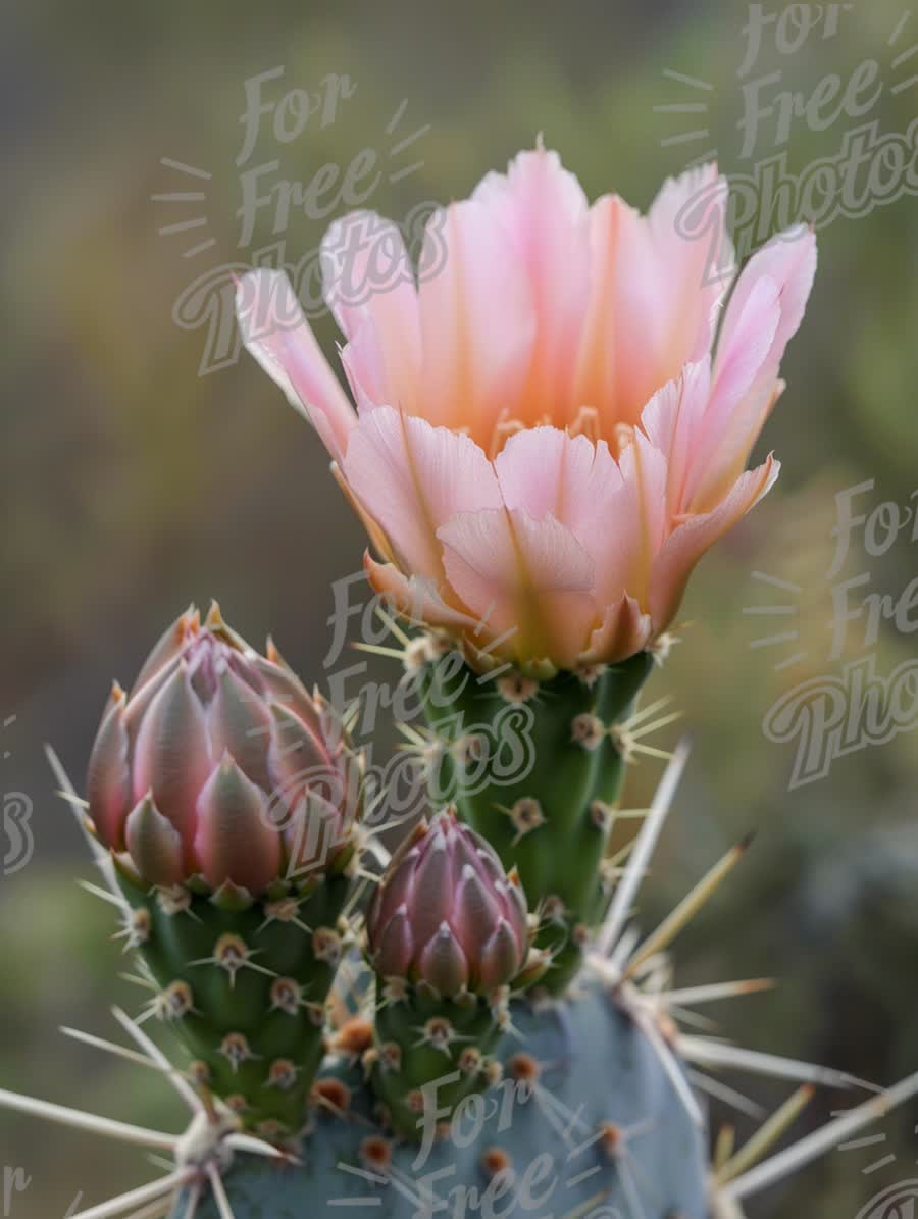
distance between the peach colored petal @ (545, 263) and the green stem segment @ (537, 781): 66 millimeters.
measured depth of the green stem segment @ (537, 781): 289 millimeters.
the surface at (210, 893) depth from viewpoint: 262 millimeters.
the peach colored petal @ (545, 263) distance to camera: 286 millimeters.
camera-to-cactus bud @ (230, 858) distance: 257 millimeters.
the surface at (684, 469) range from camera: 264 millimeters.
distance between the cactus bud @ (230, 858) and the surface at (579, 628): 50 millimeters.
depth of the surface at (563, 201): 284 millimeters.
